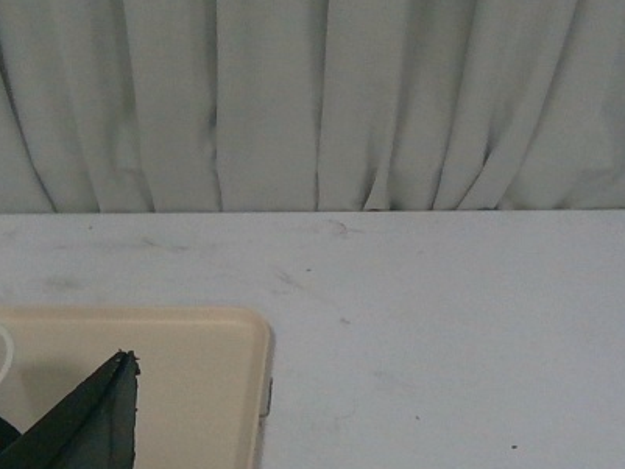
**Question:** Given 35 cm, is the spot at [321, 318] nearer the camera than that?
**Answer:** No.

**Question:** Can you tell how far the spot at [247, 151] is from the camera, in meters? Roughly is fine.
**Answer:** 0.58 m.

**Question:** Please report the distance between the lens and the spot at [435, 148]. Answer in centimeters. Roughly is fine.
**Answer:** 59 cm.

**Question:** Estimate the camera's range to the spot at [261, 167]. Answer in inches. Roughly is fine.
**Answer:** 24 in.

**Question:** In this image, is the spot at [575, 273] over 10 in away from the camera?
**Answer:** Yes.

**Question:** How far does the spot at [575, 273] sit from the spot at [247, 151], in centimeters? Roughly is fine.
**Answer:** 32 cm.

